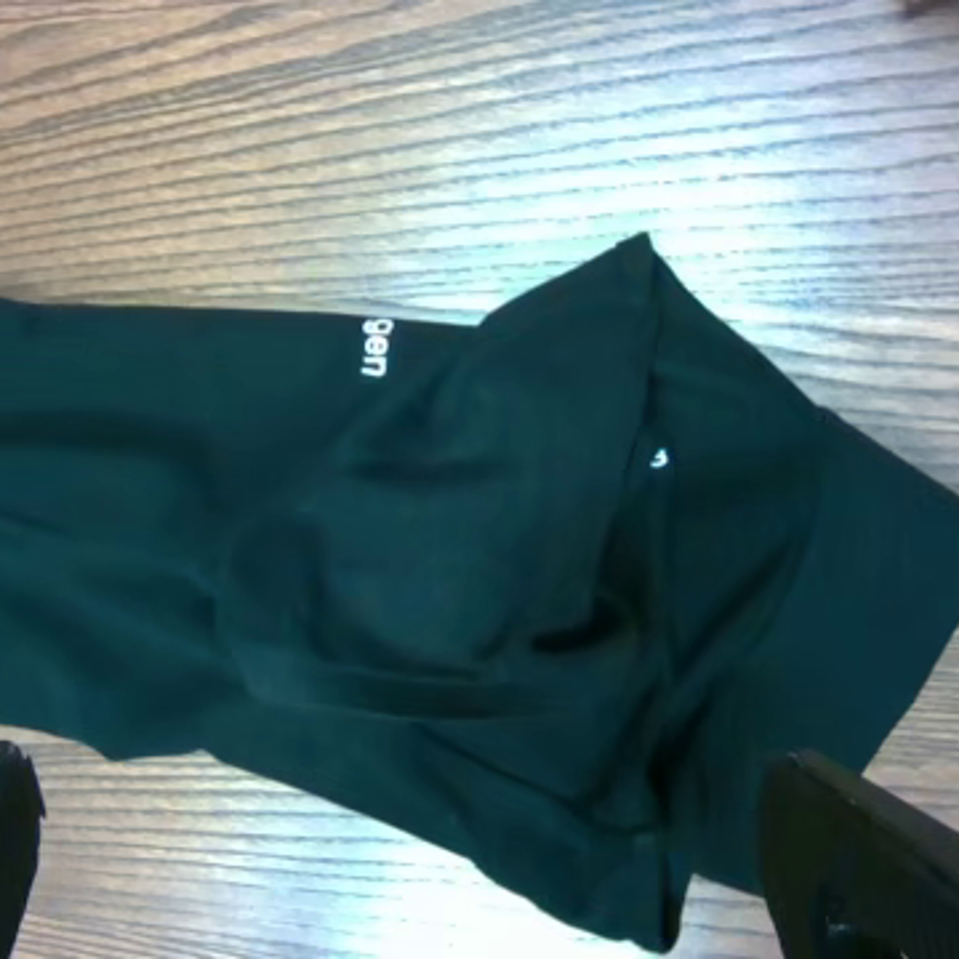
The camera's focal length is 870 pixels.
Query: Along the direction of approach, how far does the garment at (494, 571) lie ahead of the tips?
Result: 18.8 cm
Query: What's the lateral misalignment of the garment relative to the jaws?
Result: Right: 3.3 cm
